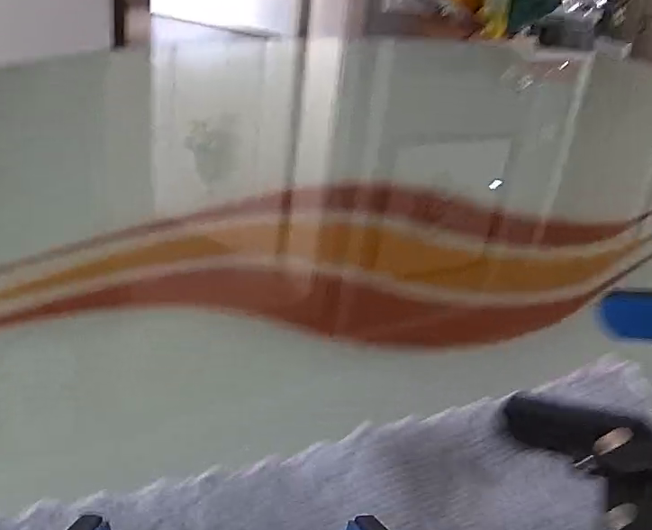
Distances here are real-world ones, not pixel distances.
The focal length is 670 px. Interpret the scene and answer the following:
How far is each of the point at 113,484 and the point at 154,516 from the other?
1.8 centimetres

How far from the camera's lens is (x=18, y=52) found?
4.610 feet

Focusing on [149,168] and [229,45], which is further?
[229,45]

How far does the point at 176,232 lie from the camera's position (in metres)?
0.289

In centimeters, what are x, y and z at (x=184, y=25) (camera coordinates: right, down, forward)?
(-55.5, -101.5, 266.3)

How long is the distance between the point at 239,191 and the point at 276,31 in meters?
2.319

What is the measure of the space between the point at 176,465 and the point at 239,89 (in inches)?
12.98

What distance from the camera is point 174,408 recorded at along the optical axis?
20.1 cm

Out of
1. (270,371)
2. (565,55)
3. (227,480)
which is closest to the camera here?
(227,480)

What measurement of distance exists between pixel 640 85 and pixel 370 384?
0.679m

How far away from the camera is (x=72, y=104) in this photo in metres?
0.410

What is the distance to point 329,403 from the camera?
0.213 metres

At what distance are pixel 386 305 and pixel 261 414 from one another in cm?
7.9

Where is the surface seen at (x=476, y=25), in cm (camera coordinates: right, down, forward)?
(52.5, -81.9, 216.5)

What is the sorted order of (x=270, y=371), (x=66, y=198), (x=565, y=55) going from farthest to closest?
(x=565, y=55), (x=66, y=198), (x=270, y=371)

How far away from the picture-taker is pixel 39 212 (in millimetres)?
292

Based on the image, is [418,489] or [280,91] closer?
[418,489]

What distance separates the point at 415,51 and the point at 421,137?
0.782 ft

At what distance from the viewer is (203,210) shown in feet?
1.011

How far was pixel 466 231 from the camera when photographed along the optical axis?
0.326m

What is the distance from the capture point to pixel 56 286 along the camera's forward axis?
24.5 centimetres

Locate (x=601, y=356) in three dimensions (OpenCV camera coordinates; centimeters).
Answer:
(11.4, 3.3, 25.9)

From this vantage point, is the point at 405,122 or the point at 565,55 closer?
the point at 405,122
